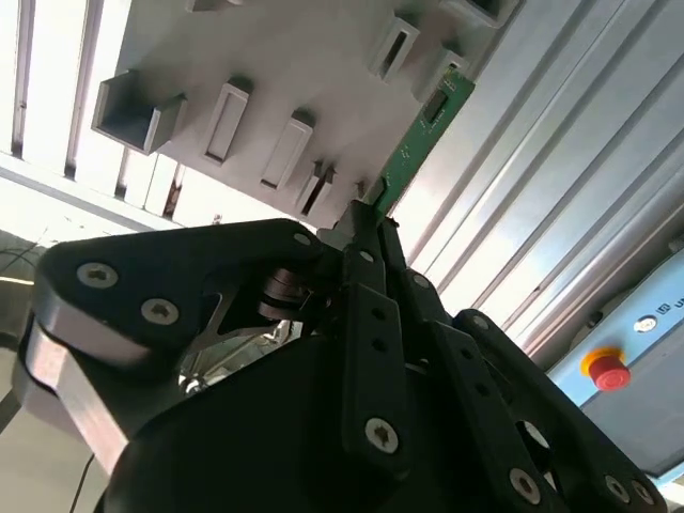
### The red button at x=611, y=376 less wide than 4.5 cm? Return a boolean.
true

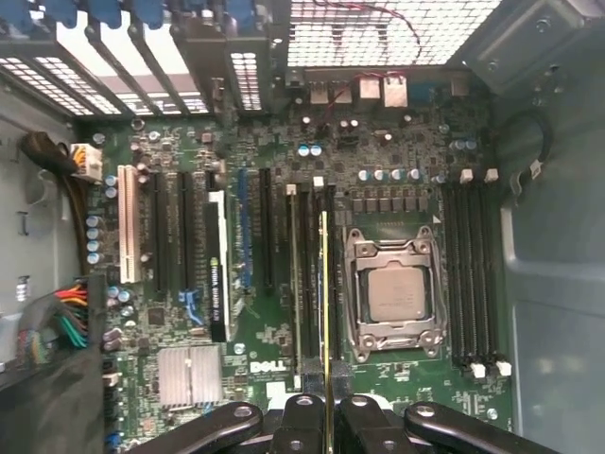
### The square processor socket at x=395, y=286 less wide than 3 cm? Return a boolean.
false

